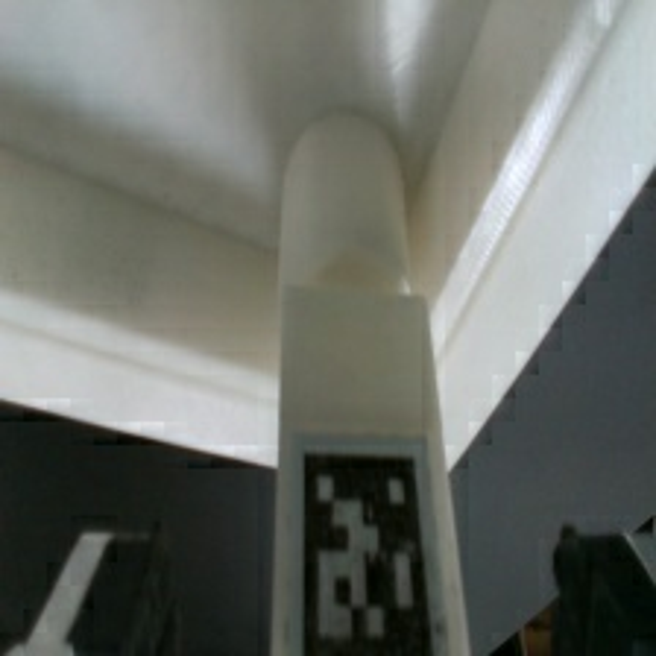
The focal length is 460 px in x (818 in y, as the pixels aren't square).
For point (19, 613) and the leg located at (347, 587), how much farther from the camera is the first, in m? Digits only.
=> 0.203
For my depth test, please say which of point (171, 71) and point (358, 449) is the farther object.
=> point (171, 71)
Checking: how far is point (200, 65) from my camera right now, in m? Digits only.
=> 0.112
distance from camera to point (60, 399), in m? Digits only.
=> 0.130
What's the depth of point (10, 467) in this frame, in m? Digits only.
=> 0.199
What's the 3D distance the leg located at (347, 587) to point (19, 613), in m? Digits only.
=> 0.288
